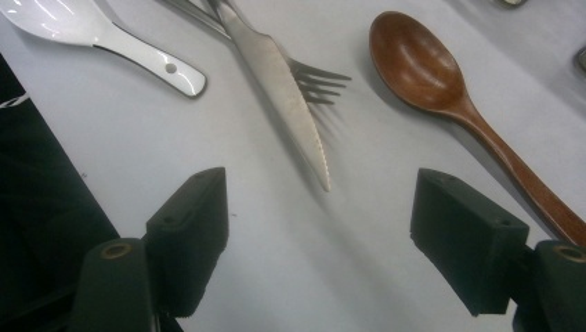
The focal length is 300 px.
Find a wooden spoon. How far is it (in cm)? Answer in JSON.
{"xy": [418, 68], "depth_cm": 16.3}
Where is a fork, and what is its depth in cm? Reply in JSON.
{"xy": [310, 76], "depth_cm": 18.0}
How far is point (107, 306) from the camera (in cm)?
4.9
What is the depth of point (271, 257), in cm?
16.0
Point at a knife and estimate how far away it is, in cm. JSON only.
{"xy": [257, 46], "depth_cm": 17.4}
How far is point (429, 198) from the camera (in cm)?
8.8
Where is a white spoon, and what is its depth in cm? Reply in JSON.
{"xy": [64, 21], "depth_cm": 18.0}
